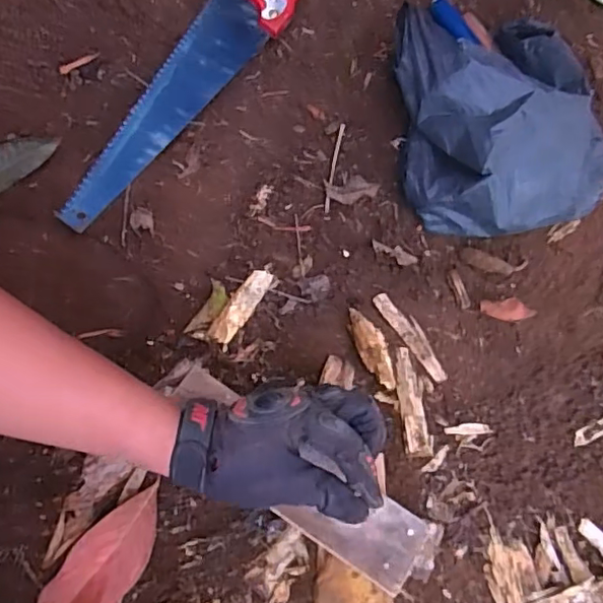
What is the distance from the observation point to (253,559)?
19.59 inches

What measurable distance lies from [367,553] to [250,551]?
0.100 m

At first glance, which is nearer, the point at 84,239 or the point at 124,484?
the point at 124,484

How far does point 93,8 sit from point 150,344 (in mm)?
388

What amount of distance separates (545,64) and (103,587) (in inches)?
26.51

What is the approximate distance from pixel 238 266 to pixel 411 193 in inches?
7.85

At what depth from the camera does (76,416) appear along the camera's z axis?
40.6 centimetres

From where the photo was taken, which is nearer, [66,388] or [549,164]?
[66,388]

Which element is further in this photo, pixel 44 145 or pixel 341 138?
pixel 341 138

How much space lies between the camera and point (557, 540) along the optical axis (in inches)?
21.43

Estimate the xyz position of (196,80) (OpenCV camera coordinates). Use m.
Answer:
(-0.115, -0.243, 0.660)

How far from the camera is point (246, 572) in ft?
1.617

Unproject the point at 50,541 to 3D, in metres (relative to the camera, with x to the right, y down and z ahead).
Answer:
(-0.201, 0.192, 0.479)

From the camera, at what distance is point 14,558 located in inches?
18.53

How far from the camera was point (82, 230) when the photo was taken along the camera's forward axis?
57.7cm

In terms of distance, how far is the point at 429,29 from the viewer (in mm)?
606

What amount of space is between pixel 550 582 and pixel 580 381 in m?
0.196

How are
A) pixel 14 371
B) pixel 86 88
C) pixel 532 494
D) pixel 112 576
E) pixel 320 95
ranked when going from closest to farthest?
pixel 14 371
pixel 112 576
pixel 532 494
pixel 86 88
pixel 320 95

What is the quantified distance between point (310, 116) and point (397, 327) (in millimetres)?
269

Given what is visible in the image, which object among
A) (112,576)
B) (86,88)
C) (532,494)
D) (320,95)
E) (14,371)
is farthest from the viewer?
(320,95)

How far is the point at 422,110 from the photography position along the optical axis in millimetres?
622

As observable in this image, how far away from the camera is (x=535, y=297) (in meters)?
0.633

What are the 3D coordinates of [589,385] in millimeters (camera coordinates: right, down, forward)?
(293, 85, 612)
